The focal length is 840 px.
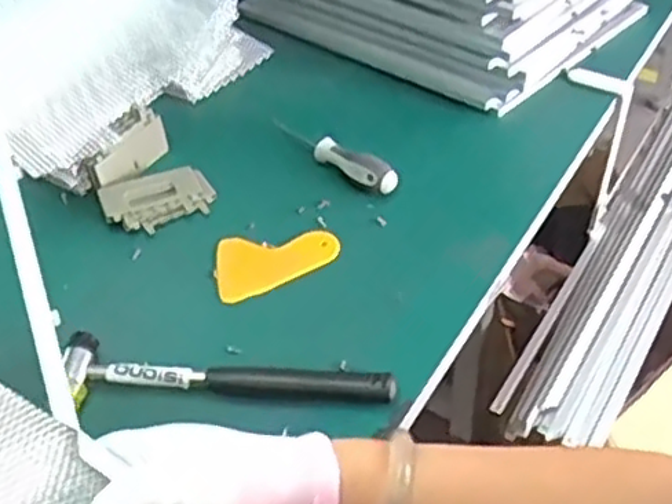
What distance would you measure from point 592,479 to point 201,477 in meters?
0.203

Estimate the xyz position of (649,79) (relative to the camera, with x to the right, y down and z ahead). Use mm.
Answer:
(737, -407, 1996)

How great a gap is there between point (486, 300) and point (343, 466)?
0.271 meters

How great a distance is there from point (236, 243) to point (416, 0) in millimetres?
277

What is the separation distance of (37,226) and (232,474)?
0.370m

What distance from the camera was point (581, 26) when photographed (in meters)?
0.843

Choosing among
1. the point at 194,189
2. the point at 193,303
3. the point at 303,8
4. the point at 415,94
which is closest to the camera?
the point at 193,303

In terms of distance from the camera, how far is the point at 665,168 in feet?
3.439

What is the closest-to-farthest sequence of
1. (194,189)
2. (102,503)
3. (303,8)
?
(102,503), (194,189), (303,8)

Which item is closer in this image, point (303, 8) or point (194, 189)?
point (194, 189)

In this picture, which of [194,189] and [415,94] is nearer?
[194,189]

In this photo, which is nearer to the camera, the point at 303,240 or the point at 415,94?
the point at 303,240

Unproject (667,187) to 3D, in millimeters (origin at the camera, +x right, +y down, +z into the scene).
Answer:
(400, -77, 1025)

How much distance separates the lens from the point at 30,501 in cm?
43.6

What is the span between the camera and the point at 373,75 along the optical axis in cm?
82.9

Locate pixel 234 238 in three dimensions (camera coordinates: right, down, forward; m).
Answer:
(-0.085, -0.011, 0.701)

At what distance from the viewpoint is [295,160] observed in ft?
2.527

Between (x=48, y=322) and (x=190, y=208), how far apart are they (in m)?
0.260

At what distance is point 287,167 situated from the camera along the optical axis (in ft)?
2.511

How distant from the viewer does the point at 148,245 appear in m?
0.706

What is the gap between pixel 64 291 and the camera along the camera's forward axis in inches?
26.59

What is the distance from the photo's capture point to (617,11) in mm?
949

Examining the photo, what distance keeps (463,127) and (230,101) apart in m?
0.226
